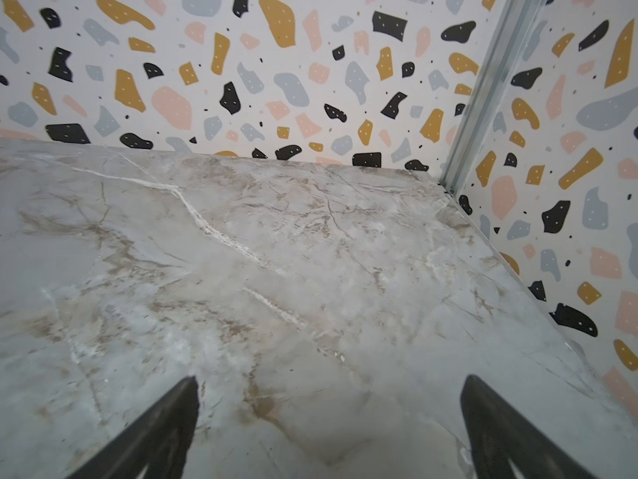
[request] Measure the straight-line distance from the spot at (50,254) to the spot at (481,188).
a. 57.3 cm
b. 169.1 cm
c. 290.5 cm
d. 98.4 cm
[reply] a
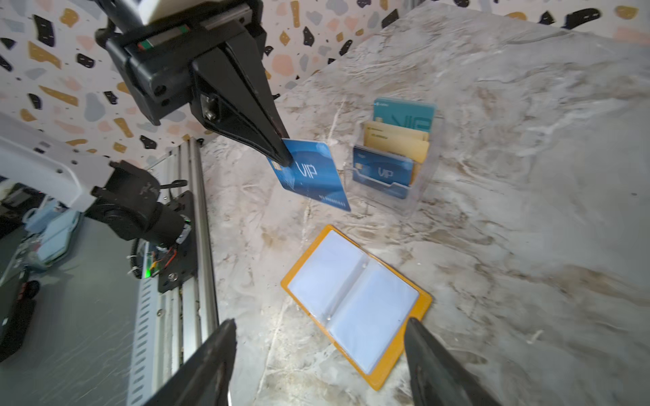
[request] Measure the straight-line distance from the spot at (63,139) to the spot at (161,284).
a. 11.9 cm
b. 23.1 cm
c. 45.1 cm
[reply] c
